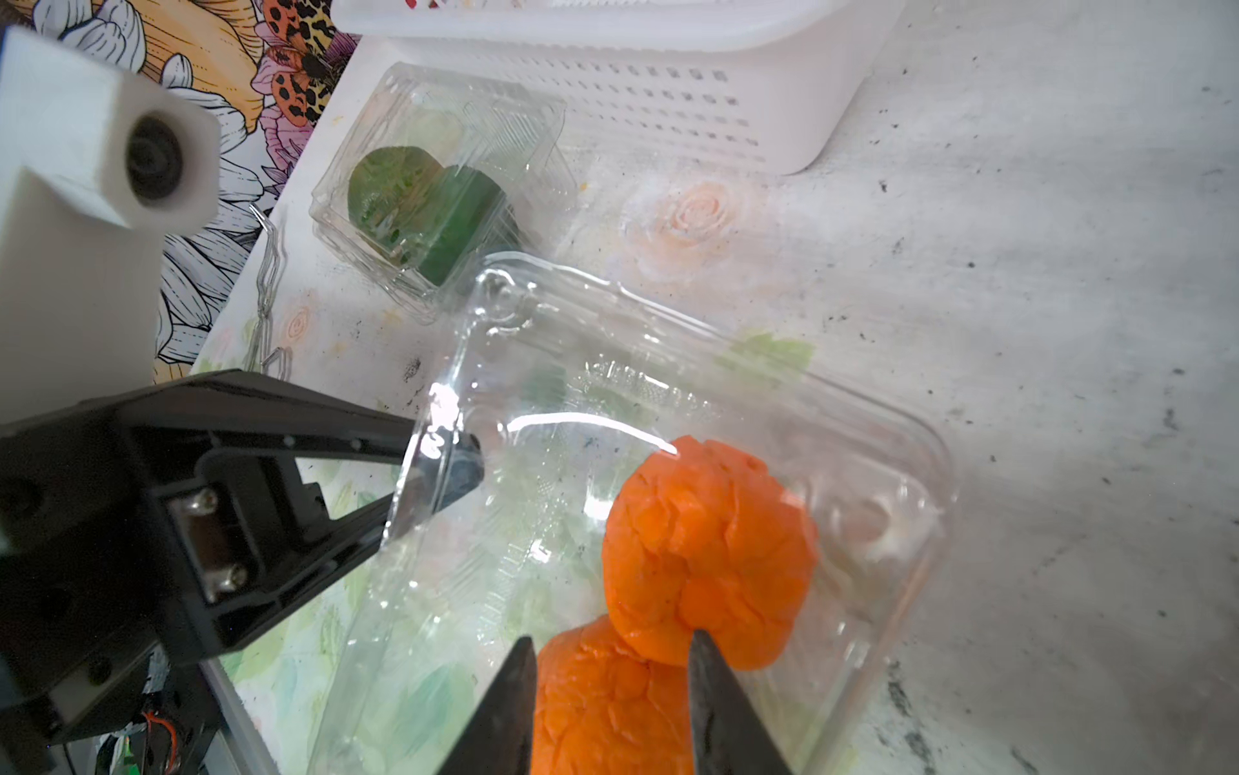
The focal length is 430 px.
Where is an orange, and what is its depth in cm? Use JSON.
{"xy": [712, 537], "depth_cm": 12.6}
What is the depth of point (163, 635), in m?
0.12
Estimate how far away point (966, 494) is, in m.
0.15
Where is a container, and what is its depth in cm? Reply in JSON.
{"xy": [578, 375], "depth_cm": 24.1}
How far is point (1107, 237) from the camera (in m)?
0.16
